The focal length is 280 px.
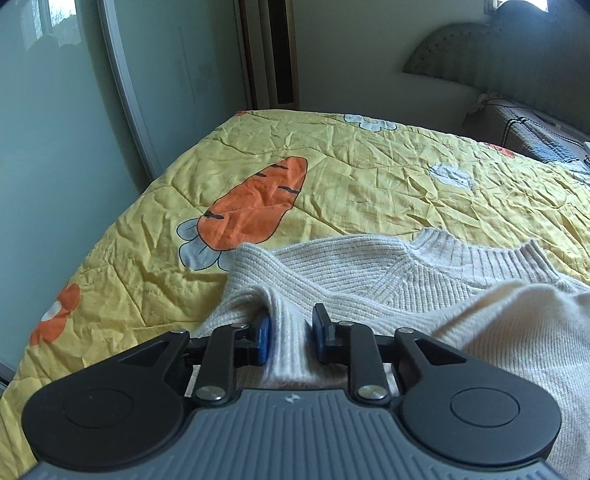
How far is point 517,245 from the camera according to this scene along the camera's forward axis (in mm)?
249

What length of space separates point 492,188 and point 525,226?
0.086m

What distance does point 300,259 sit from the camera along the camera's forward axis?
9.61 inches

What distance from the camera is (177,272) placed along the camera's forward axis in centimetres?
24.4

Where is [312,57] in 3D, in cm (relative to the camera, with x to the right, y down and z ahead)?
(9.2, -83.8, 102.5)

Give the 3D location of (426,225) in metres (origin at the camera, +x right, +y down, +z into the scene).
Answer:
(0.151, -0.023, 0.284)

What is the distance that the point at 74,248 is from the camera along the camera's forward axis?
1.741ft

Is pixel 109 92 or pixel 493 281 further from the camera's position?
pixel 109 92

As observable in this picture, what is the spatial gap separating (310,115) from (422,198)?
31.9cm

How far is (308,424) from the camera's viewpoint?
1.98 inches

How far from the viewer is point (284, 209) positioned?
0.308m

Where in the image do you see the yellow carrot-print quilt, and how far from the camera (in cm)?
(332, 177), 35.1 cm

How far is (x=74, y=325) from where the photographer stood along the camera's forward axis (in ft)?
0.663

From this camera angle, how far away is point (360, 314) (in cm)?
18.4

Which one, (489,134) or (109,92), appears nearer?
(109,92)

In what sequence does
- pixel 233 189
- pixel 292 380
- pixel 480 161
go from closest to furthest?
pixel 292 380, pixel 233 189, pixel 480 161

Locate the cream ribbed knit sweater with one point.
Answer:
(368, 273)

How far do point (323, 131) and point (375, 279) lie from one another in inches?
12.95

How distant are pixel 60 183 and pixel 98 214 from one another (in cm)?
15.4
